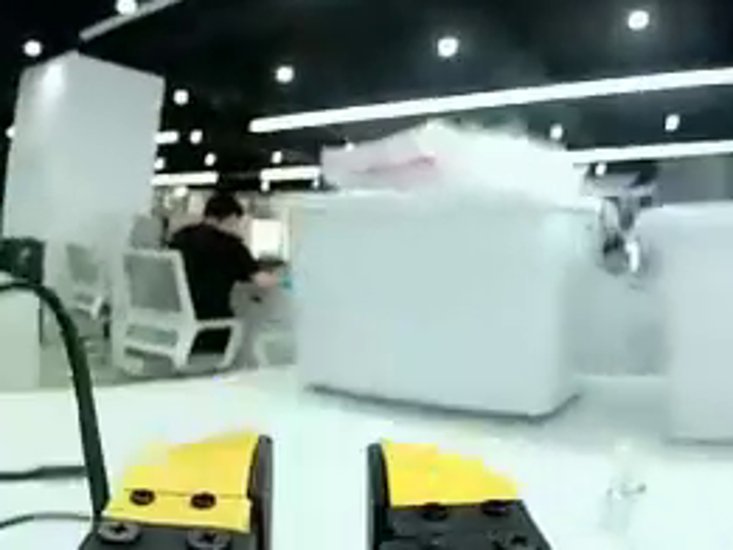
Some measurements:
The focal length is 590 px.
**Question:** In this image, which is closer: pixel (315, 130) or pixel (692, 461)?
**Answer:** pixel (692, 461)

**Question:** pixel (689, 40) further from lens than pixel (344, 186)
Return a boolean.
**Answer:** True

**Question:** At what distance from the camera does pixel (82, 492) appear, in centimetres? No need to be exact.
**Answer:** 39

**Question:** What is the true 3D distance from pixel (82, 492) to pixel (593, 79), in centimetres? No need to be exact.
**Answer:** 530

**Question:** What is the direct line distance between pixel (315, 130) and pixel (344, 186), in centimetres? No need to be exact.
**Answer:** 468

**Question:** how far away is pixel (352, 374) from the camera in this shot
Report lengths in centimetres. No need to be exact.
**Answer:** 80

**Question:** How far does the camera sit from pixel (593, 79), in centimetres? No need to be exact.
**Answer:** 482

